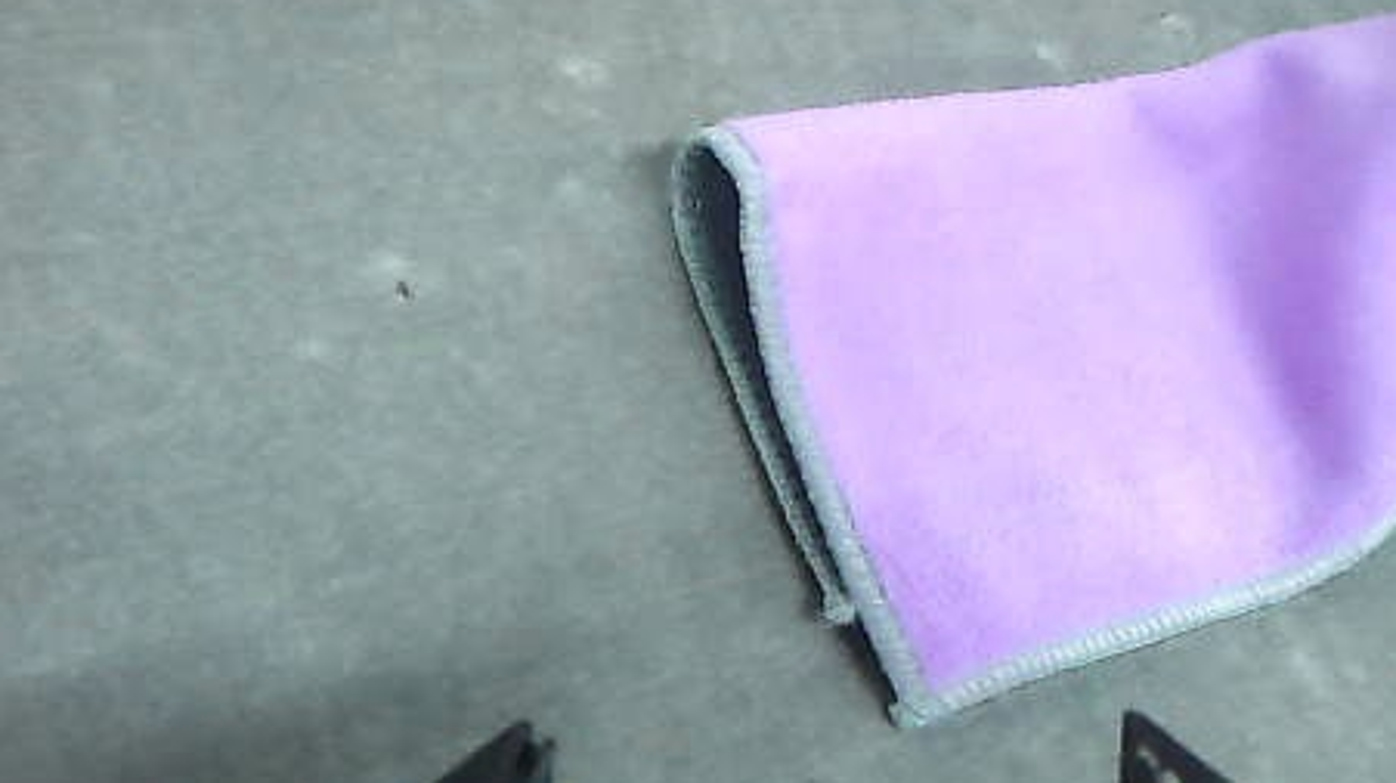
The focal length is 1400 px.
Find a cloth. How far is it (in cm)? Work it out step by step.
Pixel: (1103, 360)
Edges: (1119, 78), (1297, 590)
Span in the image = sqrt((1297 - 1119)^2 + (590 - 78)^2) = 542 px
Physical span ≈ 13.2 cm
Depth = focal length * physical span / span in the image = 1400 * 13.2 / 542 = 34.1 cm
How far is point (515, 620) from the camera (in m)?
0.252
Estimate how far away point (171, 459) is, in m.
0.242
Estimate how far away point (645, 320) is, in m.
0.288
